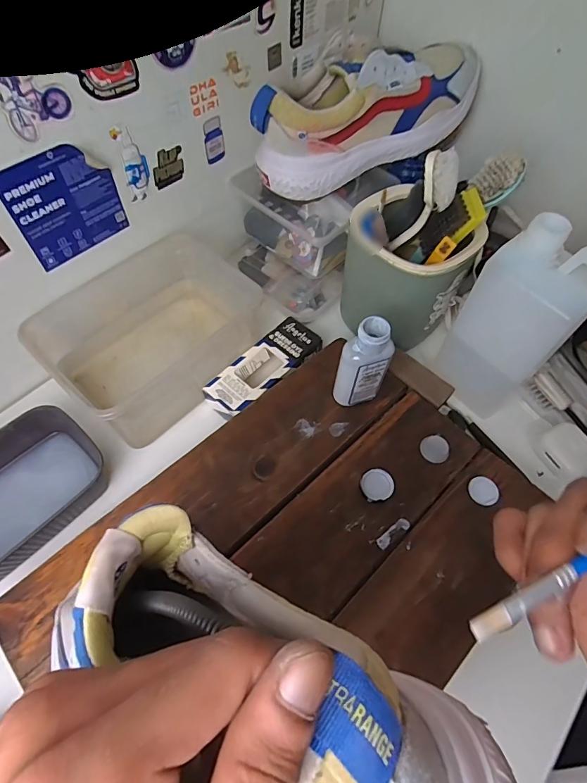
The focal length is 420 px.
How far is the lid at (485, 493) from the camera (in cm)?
39.1
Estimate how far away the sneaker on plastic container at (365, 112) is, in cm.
47.9
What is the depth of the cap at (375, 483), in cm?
38.5
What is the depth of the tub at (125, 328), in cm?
47.7
